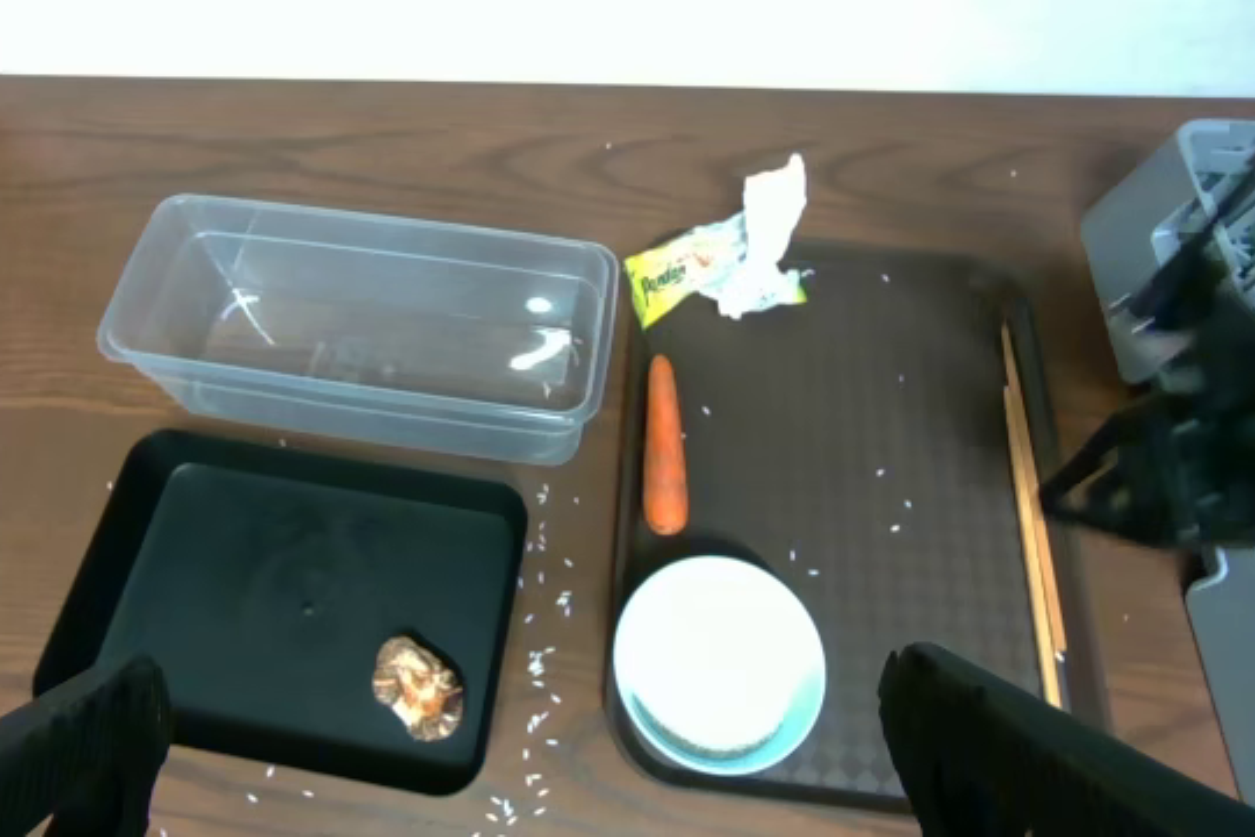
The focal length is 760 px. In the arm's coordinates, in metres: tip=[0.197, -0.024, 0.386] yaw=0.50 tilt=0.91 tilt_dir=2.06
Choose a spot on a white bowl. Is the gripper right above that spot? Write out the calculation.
White bowl: at (716, 659)
Where the gripper would land: (516, 767)
Error right in the picture ~ 0.121 m
Error up in the picture ~ 0.060 m
Picture right, in the arm's axes = (cos(yaw), sin(yaw)) = (cos(0.50), sin(0.50)) = (0.878, 0.479)
Picture up, in the arm's axes = (-sin(yaw), cos(yaw)) = (-0.479, 0.878)
Move = error right * picture right + error up * picture up = 0.121 * (0.878, 0.479) + 0.060 * (-0.479, 0.878) = (0.077, 0.111) m
New position = tip + move = (0.197, -0.024) + (0.077, 0.111) = (0.274, 0.087) m
Length of the move = sqrt(0.077**2 + 0.111**2) = 0.135 m
Lined up (within 0.02 m)? 0.135 >= 0.02, so no
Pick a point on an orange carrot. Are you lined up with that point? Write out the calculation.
Orange carrot: at (665, 466)
Where the gripper would land: (516, 767)
Error right in the picture ~ 0.096 m
Error up in the picture ~ 0.182 m
Picture right, in the arm's axes = (cos(yaw), sin(yaw)) = (cos(0.50), sin(0.50)) = (0.878, 0.479)
Picture up, in the arm's axes = (-sin(yaw), cos(yaw)) = (-0.479, 0.878)
Move = error right * picture right + error up * picture up = 0.096 * (0.878, 0.479) + 0.182 * (-0.479, 0.878) = (-0.003, 0.206) m
New position = tip + move = (0.197, -0.024) + (-0.003, 0.206) = (0.194, 0.182) m
Length of the move = sqrt((-0.003)**2 + 0.206**2) = 0.206 m
Lined up (within 0.02 m)? 0.206 >= 0.02, so no
